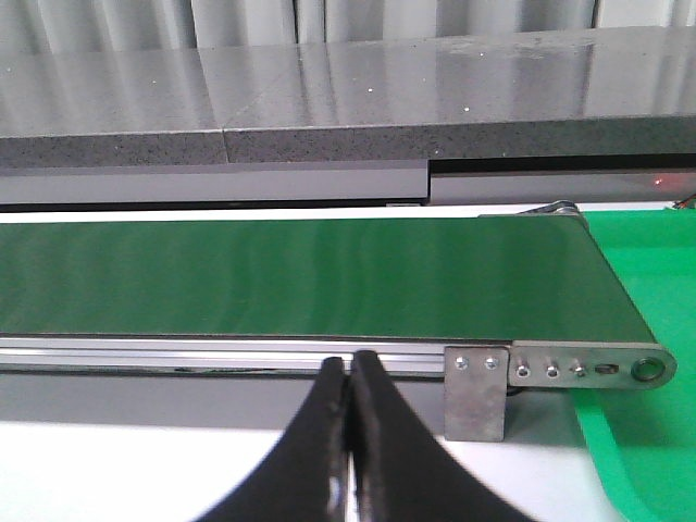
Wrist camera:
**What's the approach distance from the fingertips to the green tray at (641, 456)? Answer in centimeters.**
14.1 centimetres.

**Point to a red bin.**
Red bin not found.

